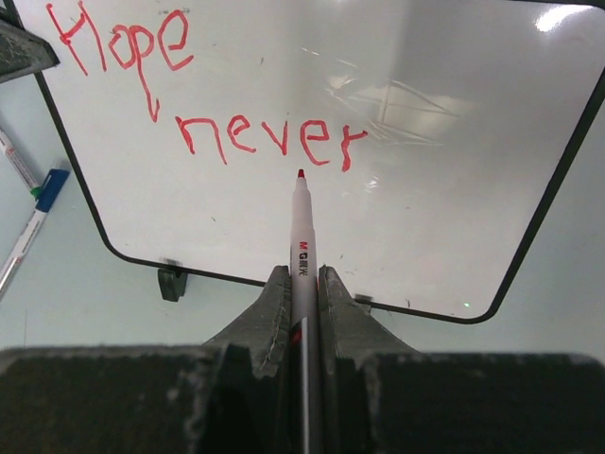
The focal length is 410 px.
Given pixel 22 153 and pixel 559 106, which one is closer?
pixel 559 106

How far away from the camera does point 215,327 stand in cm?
33.9

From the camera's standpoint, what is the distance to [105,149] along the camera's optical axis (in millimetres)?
269

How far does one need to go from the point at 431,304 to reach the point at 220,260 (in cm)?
15.9

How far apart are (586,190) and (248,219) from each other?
26.5cm

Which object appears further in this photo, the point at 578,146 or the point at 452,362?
the point at 578,146

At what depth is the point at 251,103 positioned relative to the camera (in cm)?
22.3

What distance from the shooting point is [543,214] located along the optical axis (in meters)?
0.222

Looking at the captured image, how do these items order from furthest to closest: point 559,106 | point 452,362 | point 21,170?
point 21,170
point 559,106
point 452,362

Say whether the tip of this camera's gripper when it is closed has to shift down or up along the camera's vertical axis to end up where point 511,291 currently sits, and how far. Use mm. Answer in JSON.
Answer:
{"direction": "down", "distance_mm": 33}

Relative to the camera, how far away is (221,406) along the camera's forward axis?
32 millimetres

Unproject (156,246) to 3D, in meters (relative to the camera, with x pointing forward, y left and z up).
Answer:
(0.316, 0.113, -0.015)

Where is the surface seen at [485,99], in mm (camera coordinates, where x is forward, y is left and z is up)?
(192, -87, 61)

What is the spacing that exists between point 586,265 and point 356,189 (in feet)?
0.674

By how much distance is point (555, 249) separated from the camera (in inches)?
12.31

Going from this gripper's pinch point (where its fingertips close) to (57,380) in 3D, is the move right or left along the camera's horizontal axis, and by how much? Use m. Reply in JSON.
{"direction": "left", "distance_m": 0.022}

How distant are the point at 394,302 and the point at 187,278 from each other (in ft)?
0.569

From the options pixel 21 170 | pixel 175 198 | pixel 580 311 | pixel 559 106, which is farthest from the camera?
pixel 21 170

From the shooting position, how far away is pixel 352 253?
276 millimetres

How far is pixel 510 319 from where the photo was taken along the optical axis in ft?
1.020

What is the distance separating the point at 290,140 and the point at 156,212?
12.2 cm

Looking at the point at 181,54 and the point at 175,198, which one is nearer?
the point at 181,54

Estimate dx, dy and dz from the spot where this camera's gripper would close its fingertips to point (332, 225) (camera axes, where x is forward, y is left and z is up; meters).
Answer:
(0.115, -0.017, 0.019)

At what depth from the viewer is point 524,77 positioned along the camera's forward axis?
0.181 meters

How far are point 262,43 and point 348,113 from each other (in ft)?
0.181

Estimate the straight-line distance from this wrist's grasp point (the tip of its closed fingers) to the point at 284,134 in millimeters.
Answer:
108

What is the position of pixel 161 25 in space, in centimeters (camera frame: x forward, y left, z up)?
(20.8, 7.2, 10.3)
